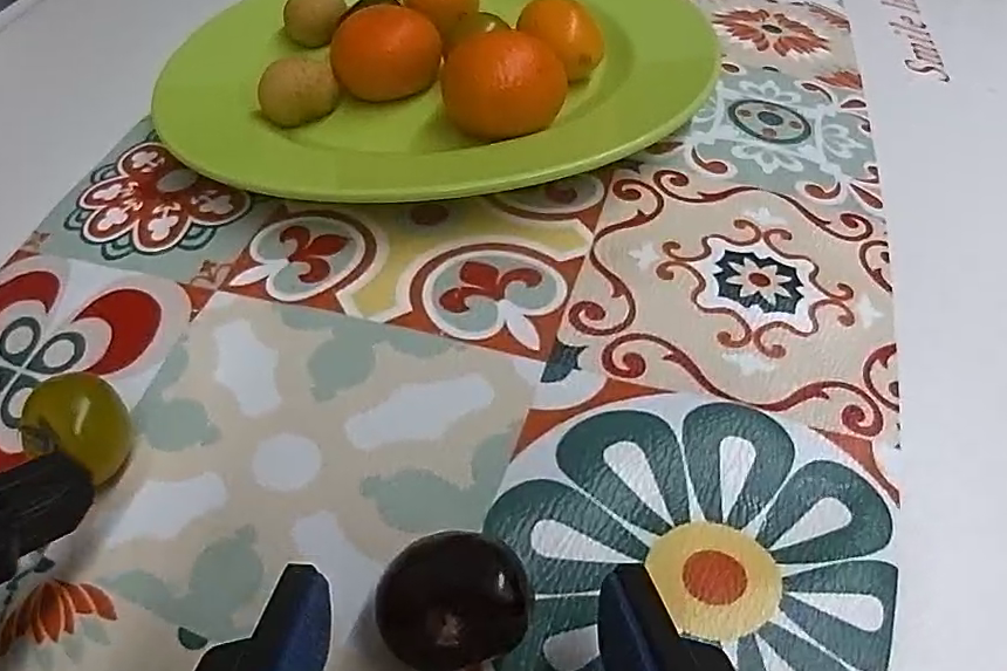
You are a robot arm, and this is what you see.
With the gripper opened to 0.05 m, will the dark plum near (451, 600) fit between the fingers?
yes
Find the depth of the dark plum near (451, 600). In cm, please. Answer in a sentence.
Along the camera's viewing axis, the dark plum near (451, 600) is 12.0 cm out.
